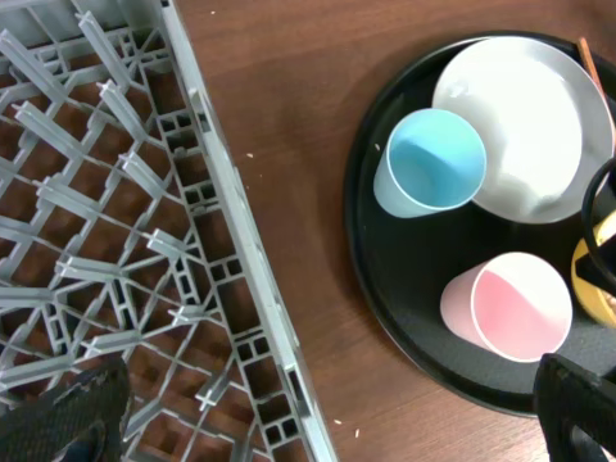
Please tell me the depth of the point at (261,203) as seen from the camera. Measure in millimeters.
About 374 millimeters
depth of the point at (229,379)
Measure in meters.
About 0.33 meters
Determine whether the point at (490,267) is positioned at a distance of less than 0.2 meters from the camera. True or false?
False
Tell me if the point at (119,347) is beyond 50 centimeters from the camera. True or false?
False
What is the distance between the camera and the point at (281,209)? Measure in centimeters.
About 37 centimeters
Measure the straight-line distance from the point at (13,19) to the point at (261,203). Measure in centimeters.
About 24 centimeters
